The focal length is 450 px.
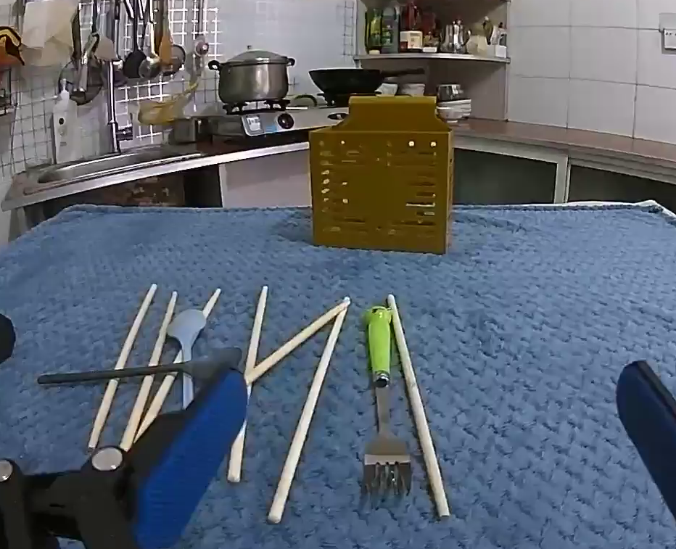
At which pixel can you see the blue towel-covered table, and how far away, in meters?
(574, 308), 0.337 meters

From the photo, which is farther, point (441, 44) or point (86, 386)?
point (441, 44)

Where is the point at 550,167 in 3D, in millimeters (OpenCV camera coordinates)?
(701, -354, 1340)

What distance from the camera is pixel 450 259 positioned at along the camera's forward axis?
458 mm

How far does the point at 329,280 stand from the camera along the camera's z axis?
42.6 cm

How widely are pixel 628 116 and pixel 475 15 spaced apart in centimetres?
91.8

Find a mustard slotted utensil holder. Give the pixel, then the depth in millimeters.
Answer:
(381, 178), 461 millimeters

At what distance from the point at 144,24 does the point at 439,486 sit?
5.424ft

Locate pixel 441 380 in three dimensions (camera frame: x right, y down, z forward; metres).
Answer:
(0.064, 0.068, 0.274)

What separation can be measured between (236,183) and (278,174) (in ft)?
0.557

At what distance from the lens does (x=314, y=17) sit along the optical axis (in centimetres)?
180.1

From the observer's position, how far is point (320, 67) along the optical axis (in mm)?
1915

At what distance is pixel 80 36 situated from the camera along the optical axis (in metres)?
1.210

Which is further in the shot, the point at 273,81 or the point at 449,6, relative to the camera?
the point at 449,6

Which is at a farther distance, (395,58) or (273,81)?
(395,58)

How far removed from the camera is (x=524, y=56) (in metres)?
1.810

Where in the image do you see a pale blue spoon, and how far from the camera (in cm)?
(188, 330), 32.9 cm

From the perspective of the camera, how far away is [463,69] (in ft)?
6.923

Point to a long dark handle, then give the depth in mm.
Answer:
(116, 375), 281 mm

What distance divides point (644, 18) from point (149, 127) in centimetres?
202.4

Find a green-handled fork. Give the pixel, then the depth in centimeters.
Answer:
(381, 389), 27.1 centimeters

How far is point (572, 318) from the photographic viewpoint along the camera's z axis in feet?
1.056
